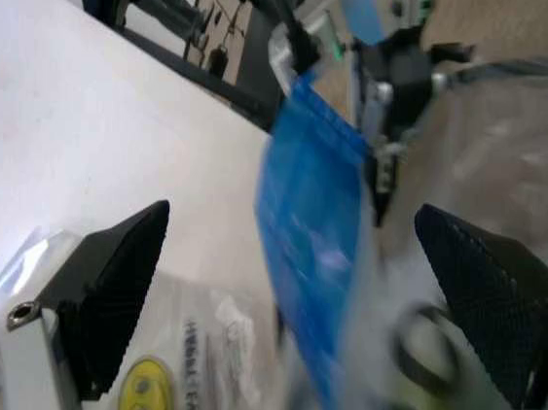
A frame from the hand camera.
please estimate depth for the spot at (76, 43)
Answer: 55.1 cm
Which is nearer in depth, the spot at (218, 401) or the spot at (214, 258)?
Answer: the spot at (218, 401)
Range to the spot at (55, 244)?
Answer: 41.4 cm
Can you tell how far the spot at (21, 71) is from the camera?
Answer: 47.6 cm
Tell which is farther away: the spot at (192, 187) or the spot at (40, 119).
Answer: the spot at (192, 187)
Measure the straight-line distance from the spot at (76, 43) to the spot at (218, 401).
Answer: 51.5 cm
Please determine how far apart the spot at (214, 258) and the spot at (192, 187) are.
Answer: 11.0 cm
